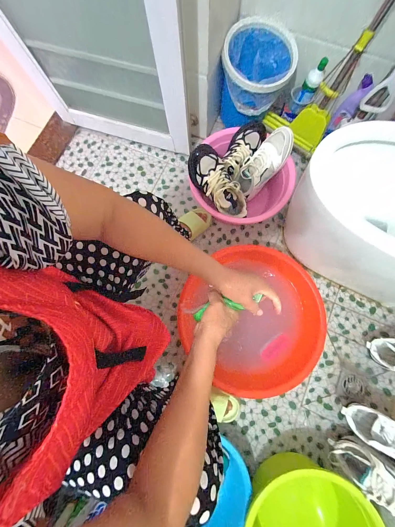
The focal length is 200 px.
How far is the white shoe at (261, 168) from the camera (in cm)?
76.9
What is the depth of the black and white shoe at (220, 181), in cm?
69.1
